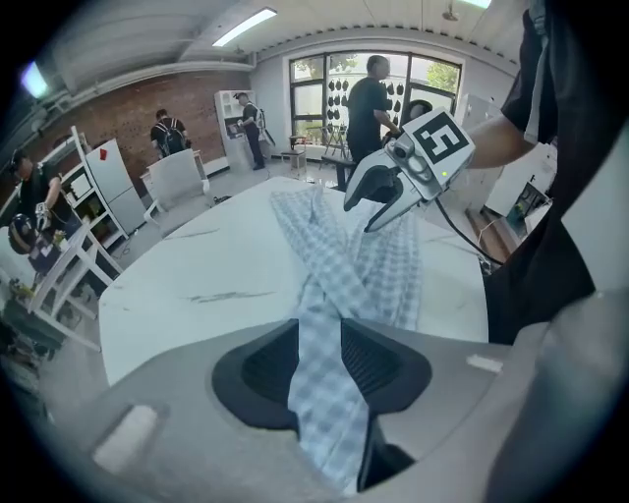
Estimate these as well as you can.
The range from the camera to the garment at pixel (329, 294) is twenty centimetres.
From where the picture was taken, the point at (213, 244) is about twenty-eight centimetres away.
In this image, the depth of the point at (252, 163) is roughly three hundred twenty-two centimetres.
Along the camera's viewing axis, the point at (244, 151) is two hundred ninety-two centimetres out.
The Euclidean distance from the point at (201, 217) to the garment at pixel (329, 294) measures forty centimetres.
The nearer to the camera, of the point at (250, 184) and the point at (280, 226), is the point at (280, 226).
